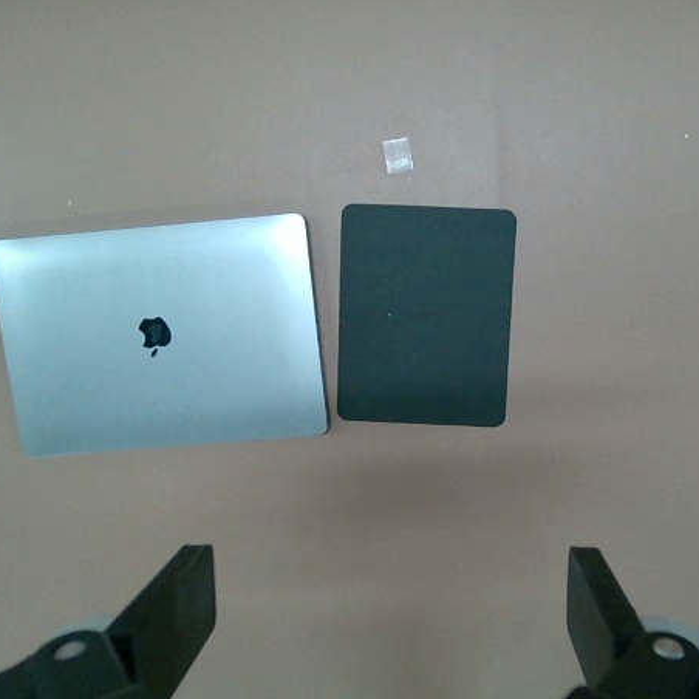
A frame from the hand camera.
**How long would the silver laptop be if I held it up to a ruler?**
305 mm, roughly.

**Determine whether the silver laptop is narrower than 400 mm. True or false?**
True

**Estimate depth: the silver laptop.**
568 mm from the camera.

